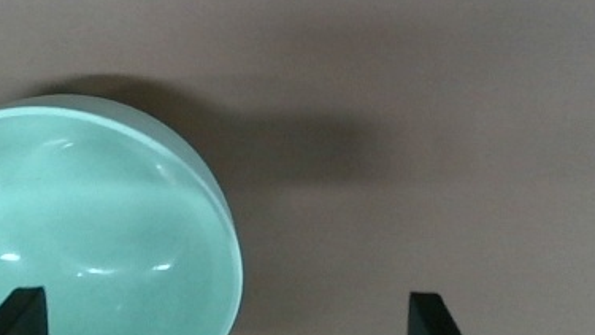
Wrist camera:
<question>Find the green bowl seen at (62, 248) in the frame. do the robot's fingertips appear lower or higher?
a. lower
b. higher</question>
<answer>a</answer>
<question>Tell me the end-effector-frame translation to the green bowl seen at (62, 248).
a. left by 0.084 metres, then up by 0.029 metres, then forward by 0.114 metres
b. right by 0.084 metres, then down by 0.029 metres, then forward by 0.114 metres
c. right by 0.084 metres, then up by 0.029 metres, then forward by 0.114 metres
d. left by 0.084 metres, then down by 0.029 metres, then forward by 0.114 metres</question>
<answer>d</answer>
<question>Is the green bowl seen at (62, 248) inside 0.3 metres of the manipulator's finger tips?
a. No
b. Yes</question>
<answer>b</answer>
